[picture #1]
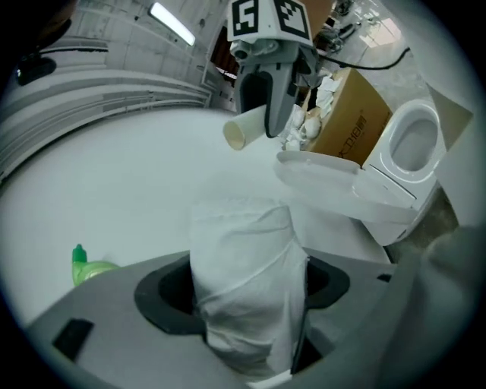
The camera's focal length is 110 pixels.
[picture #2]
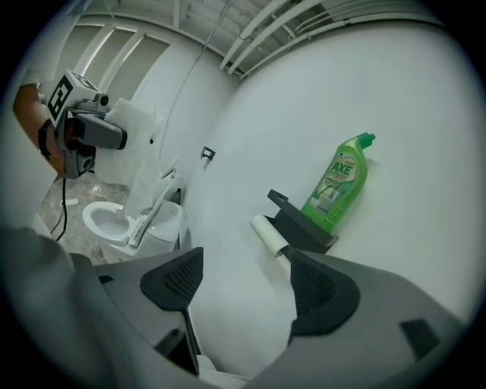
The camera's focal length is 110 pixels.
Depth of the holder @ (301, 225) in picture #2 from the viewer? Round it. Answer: 18 cm
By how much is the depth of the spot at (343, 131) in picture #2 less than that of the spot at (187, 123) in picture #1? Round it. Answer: 62 cm
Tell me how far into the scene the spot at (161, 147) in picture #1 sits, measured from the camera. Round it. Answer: 46 cm
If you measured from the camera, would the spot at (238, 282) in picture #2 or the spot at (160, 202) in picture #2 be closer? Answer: the spot at (238, 282) in picture #2
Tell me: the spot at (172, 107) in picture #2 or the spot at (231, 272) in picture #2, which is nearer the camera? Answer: the spot at (231, 272) in picture #2
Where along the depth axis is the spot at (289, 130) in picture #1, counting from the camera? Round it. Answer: 101 cm
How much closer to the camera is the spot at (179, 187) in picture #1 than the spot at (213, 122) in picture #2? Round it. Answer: 162 cm
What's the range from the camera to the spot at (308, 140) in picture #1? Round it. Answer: 73 cm
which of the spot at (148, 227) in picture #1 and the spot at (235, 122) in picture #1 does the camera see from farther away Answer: the spot at (148, 227) in picture #1
